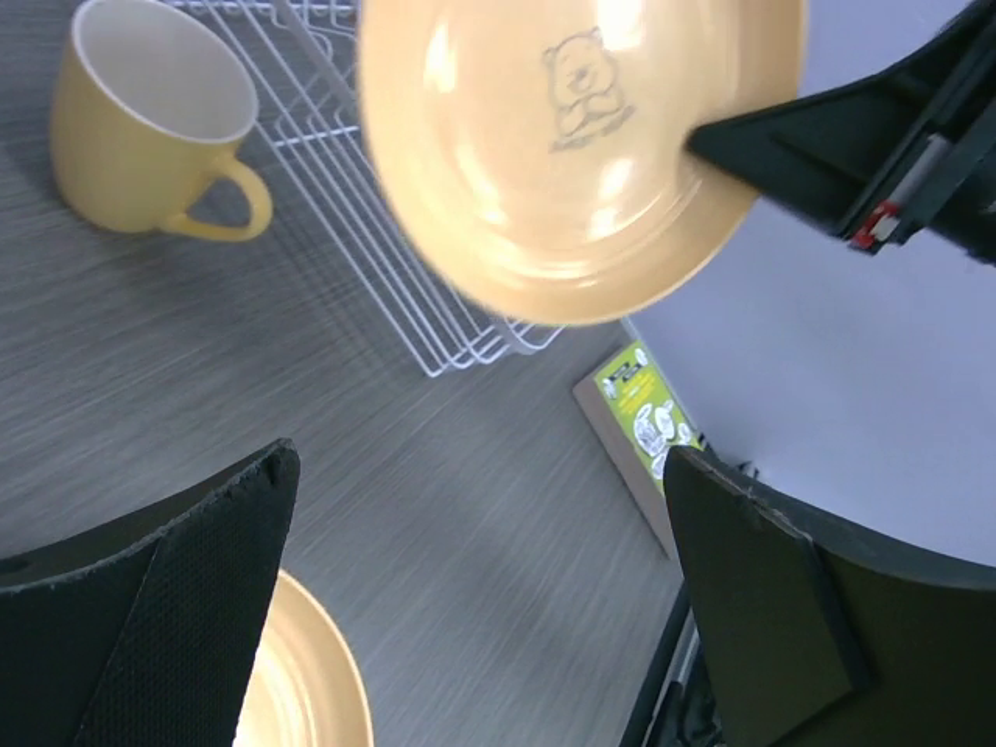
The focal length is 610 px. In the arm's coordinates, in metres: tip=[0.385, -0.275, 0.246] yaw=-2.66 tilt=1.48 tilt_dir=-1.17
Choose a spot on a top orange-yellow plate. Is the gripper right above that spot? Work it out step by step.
Top orange-yellow plate: at (526, 123)
Where the gripper would land: (180, 607)
Offset right in the picture ≈ 0.026 m
Offset up in the picture ≈ 0.159 m
Picture right, in the arm's axes = (cos(yaw), sin(yaw)) = (cos(-2.66), sin(-2.66)) = (-0.886, -0.463)
Picture up, in the arm's axes = (-sin(yaw), cos(yaw)) = (0.463, -0.886)
Move = offset right × picture right + offset up × picture up = 0.026 × (-0.886, -0.463) + 0.159 × (0.463, -0.886) = (0.051, -0.153) m
New position = tip + move = (0.385, -0.275) + (0.051, -0.153) = (0.436, -0.428) m
Distance to move = √(0.051² + (-0.153)²) = 0.161 m
Lined up (within 0.02 m)? 0.161 ≥ 0.02, so no
